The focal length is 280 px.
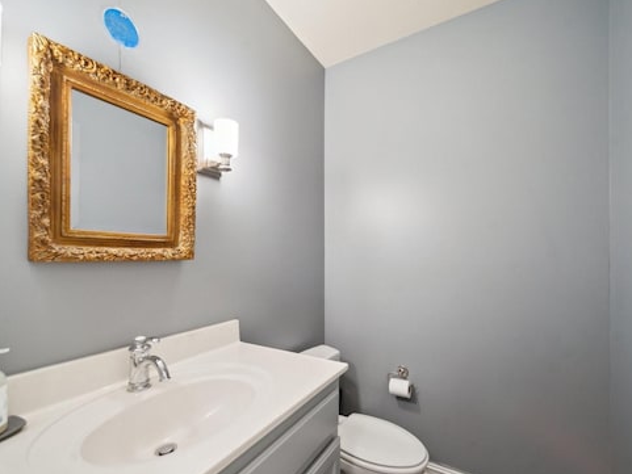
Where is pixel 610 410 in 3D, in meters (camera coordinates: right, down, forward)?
(1.17, 0.70, 1.10)

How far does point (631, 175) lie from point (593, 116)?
0.33 metres

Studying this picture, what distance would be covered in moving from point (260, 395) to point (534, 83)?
1676mm

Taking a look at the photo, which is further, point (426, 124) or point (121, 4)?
point (426, 124)

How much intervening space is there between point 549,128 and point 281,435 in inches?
62.1

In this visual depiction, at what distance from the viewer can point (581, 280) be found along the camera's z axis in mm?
1176

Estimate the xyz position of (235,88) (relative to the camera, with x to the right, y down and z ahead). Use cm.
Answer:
(-34, -62, 125)

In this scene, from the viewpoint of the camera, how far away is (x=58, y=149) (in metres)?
0.71

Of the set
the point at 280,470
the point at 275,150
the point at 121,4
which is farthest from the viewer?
the point at 275,150

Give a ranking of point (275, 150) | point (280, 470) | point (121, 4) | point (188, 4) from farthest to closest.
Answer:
point (275, 150) > point (188, 4) > point (121, 4) > point (280, 470)

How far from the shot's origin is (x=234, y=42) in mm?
1252

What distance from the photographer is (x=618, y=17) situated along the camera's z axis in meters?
1.13

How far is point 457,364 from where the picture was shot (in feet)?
4.48

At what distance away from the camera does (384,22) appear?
1.54m

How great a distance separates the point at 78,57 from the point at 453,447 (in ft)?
6.81

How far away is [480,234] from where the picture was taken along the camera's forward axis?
1.37m

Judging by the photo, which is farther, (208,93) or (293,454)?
(208,93)

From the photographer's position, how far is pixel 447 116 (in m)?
1.48

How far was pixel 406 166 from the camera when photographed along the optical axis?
61.5 inches

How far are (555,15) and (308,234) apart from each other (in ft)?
4.84

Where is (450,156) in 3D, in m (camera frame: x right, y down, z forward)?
(0.67, -0.39, 1.46)

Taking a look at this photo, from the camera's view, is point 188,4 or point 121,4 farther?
point 188,4

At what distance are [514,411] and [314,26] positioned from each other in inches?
83.9
